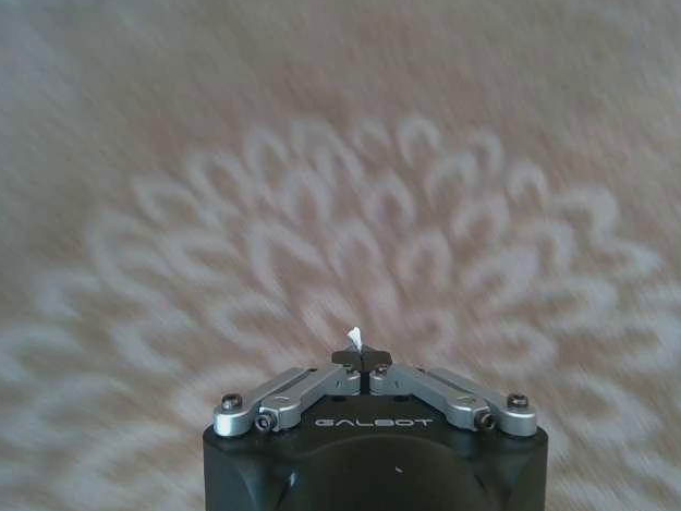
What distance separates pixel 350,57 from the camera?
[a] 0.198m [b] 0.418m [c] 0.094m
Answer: [b] 0.418m
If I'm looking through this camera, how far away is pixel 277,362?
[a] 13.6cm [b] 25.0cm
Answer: [b] 25.0cm
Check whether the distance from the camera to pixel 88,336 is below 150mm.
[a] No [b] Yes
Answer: [a] No
